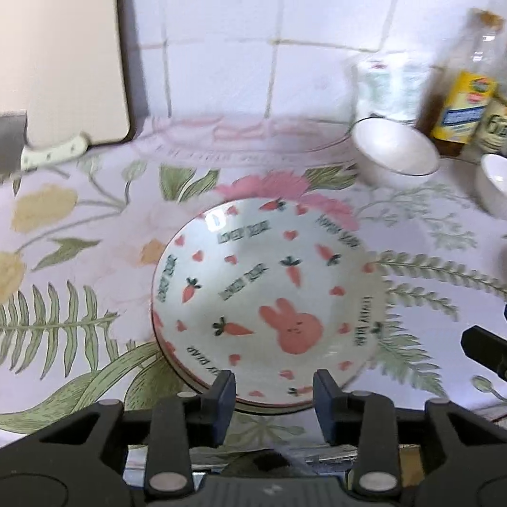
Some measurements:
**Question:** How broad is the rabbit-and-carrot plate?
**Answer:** 19.6 cm

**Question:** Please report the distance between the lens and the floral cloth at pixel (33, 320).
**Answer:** 31.3 cm

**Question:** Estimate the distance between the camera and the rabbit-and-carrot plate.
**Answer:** 32.6 cm

